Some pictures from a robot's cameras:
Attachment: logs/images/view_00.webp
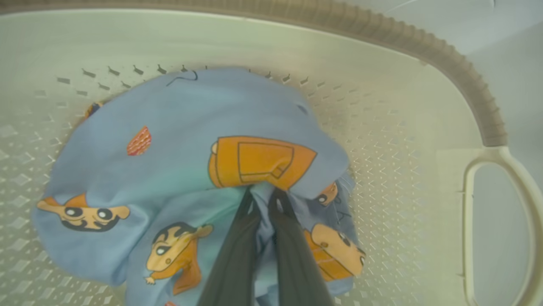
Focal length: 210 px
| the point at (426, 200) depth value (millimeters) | 161 |
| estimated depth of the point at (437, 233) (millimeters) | 156 |
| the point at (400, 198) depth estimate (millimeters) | 180 |
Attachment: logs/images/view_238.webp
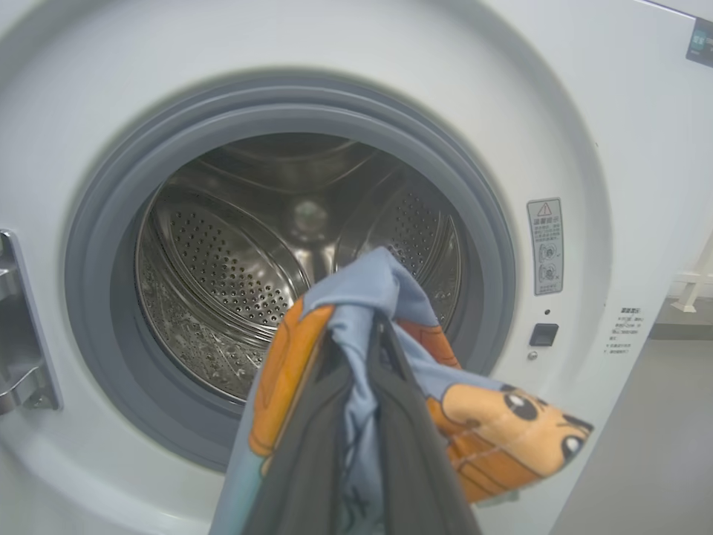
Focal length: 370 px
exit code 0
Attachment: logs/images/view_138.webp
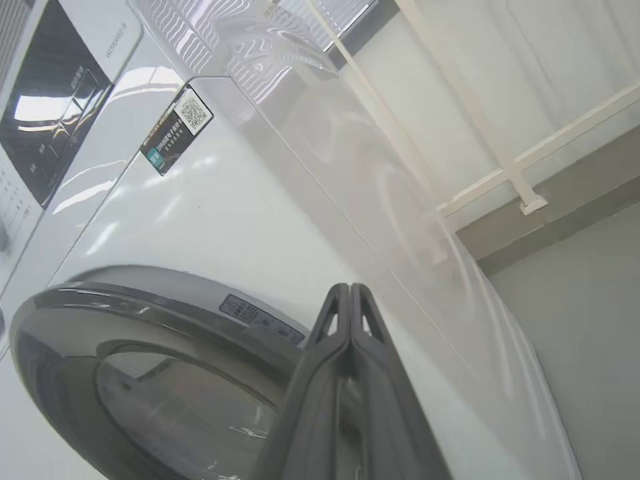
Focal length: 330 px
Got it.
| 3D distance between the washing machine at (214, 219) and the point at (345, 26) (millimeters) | 869 |
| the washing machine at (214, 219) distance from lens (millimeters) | 232 |
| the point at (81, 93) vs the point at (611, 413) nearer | point at (81, 93) |
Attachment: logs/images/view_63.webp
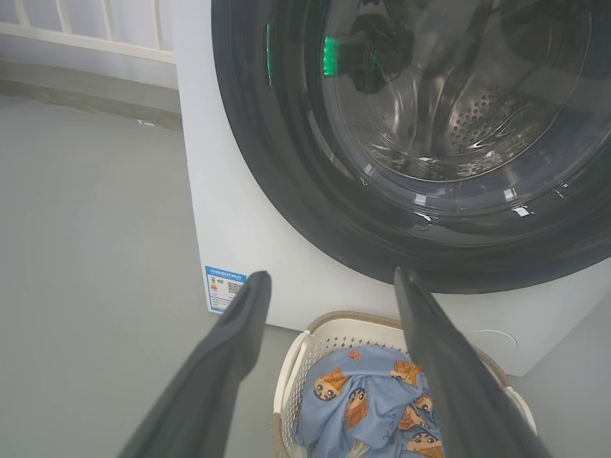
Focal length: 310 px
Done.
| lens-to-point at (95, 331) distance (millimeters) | 560 |
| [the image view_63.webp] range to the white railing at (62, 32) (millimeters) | 1073 |
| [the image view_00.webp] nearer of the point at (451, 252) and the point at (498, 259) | point at (451, 252) |
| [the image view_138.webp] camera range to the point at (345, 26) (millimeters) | 876 |
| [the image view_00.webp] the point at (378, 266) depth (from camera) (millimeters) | 199 |
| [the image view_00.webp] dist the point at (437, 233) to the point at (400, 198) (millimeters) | 36 |
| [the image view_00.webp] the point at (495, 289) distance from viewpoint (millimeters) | 267 |
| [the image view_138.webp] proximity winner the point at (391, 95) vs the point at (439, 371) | point at (439, 371) |
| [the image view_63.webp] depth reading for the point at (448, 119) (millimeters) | 336 |
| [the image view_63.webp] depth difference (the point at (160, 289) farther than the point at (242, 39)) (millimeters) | 364 |
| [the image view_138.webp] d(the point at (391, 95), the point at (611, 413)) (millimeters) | 868 |
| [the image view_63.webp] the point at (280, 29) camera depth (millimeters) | 274 |
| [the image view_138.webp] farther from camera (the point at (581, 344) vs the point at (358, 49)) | point at (358, 49) |
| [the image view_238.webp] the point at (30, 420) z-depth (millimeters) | 273 |
